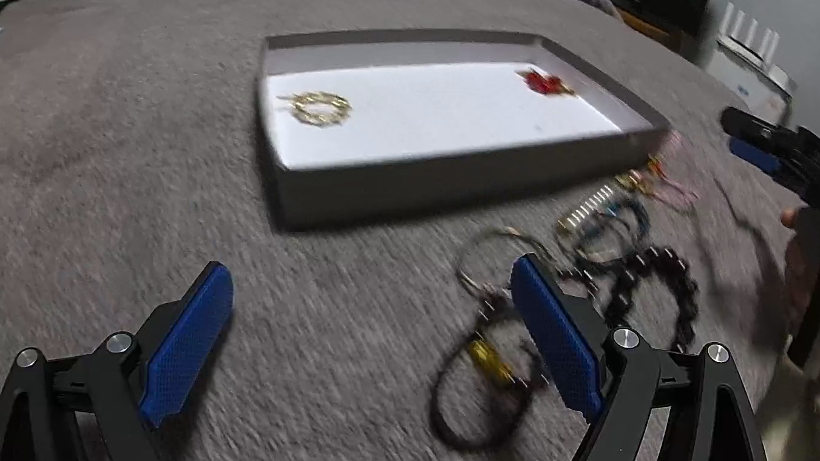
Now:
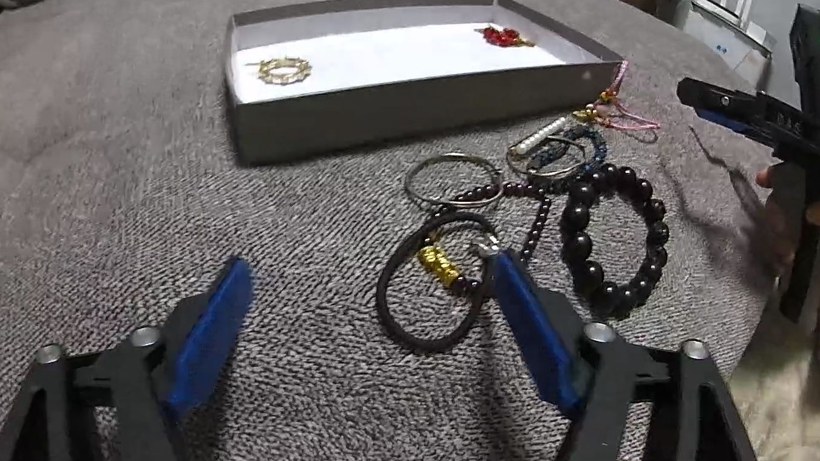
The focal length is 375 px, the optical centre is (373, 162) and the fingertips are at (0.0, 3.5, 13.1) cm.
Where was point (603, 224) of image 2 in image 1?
[641, 307]
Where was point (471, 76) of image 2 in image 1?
[525, 148]
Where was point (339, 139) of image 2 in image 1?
[386, 206]
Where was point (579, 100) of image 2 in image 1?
[623, 166]
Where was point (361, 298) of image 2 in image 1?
[414, 401]
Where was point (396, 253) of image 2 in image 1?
[448, 349]
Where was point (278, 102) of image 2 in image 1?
[328, 171]
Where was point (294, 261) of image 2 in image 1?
[344, 357]
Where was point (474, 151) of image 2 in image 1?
[523, 226]
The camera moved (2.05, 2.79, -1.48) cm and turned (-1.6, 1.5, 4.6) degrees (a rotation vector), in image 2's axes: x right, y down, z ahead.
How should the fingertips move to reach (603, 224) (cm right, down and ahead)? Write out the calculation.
In image 1: (641, 307)
Lens distortion: too large to triangulate
Depth by eye ≈ 16.5 cm
Right of the camera ≈ 11.9 cm
Down from the camera ≈ 3.2 cm
Offset = (right, down, depth) - fingertips = (11.9, 3.2, 16.5) - (0.0, 3.5, 13.1) = (11.9, -0.3, 3.4) cm
If I closed now, would that point be between the fingertips? no
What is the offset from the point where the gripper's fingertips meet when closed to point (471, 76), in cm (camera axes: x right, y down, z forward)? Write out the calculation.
In image 1: (525, 148)
Lens distortion: small
With the camera's turn undone = (525, 148) rotated by (1.6, -1.5, -4.6) degrees = (512, 126)
Disparity in y = 126 - 76 = 50 px
Pixels from centre = 126 - 162 = -36 px
Depth = (focal length × move down - pixels from centre × move ahead) / disparity = (375 × 2.79 - (-36) × (-1.48)) / 50 = (1046.25 - 53.28) / 50 = 992.97 / 50 = 19.9 cm
Right of the camera ≈ 5.5 cm
Down from the camera ≈ -4.8 cm
Offset = (right, down, depth) - fingertips = (5.5, -4.8, 19.9) - (0.0, 3.5, 13.1) = (5.5, -8.3, 6.8) cm
If I closed now, would that point be between the fingertips? no
